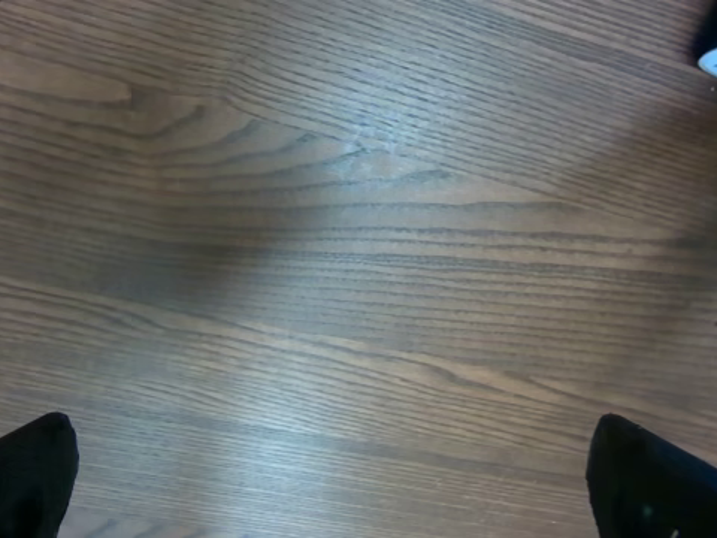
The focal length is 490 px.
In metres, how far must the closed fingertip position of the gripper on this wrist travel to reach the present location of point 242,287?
0.211

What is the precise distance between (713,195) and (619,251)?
0.233ft

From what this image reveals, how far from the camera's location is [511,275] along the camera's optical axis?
0.325 m

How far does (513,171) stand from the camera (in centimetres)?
30.5

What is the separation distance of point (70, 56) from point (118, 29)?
2.9 centimetres

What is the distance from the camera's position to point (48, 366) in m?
0.287

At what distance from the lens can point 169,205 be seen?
274 mm

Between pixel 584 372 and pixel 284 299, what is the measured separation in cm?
22.1

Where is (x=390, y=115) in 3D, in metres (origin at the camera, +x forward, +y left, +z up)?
(0.283, -0.018, 0.089)

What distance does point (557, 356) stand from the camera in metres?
0.349

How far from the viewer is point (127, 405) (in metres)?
0.303

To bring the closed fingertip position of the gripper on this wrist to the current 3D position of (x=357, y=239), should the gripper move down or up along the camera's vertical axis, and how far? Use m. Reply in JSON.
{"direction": "up", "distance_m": 0.052}

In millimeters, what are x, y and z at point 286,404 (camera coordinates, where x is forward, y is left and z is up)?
(322, 49, -91)

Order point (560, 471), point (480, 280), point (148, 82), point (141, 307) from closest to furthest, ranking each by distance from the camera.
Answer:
point (148, 82), point (141, 307), point (480, 280), point (560, 471)

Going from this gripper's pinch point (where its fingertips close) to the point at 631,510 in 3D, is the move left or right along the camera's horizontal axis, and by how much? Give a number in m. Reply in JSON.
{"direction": "right", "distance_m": 0.051}

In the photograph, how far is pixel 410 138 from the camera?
0.289m

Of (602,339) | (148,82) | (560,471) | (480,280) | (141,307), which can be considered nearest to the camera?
(148,82)

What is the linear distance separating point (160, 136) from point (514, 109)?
206 mm

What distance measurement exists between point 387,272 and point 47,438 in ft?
0.788

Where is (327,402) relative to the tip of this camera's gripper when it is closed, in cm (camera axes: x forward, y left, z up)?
(23.3, 1.3, -5.6)

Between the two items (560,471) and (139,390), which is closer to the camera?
(139,390)

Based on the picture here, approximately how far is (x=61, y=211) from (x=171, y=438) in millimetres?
161

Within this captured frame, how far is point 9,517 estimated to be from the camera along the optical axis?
7.5cm

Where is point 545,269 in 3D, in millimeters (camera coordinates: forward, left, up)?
(328, -123, -1)

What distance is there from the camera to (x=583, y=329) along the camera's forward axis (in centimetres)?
34.6

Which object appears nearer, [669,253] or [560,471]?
[669,253]

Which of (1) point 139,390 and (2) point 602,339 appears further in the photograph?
(2) point 602,339
